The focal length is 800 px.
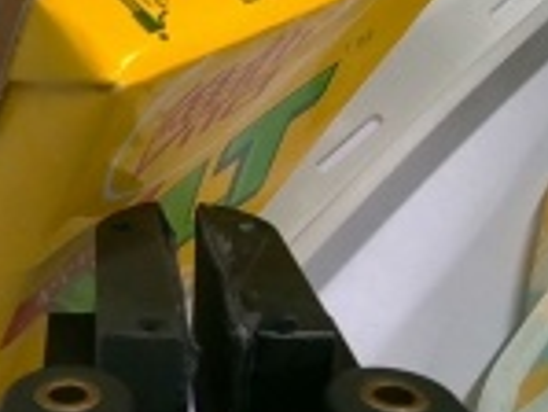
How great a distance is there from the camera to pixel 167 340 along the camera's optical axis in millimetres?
73

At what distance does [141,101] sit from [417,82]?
0.21 m

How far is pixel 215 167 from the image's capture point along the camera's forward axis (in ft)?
0.32

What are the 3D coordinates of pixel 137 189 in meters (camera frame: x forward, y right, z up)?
(0.083, -0.014, 0.002)

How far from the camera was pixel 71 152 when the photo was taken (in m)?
0.07

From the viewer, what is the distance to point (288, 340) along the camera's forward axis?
0.253ft

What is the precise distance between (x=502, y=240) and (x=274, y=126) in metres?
0.16

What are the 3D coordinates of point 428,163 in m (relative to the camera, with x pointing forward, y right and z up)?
(0.253, 0.044, 0.012)

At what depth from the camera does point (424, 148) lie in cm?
25.7

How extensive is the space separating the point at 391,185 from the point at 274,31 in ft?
0.54

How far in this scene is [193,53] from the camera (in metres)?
0.07

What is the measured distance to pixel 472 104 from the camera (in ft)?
0.92

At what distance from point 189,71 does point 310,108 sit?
4.8 centimetres

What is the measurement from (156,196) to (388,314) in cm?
13.5

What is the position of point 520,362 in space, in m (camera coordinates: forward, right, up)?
(0.201, 0.056, -0.037)

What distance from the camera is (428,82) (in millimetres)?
272

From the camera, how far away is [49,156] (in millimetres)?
76

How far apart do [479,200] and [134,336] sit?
0.20m
